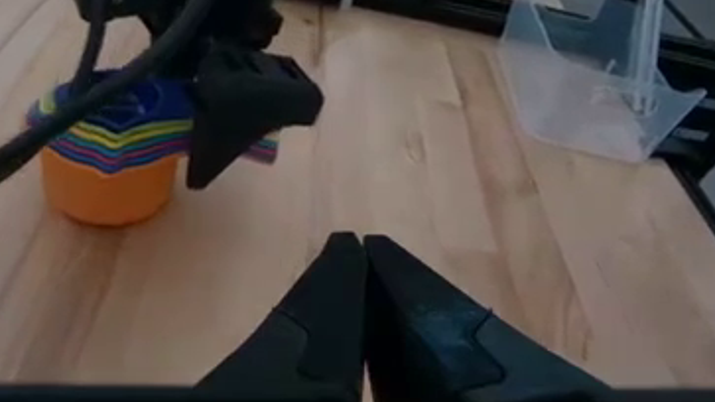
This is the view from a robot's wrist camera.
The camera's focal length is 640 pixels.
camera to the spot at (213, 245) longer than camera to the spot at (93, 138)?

yes

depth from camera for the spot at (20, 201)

around 376 mm

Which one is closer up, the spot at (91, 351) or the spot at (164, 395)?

the spot at (164, 395)

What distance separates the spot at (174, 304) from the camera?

around 355 mm

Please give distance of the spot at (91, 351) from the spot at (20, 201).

around 117 mm

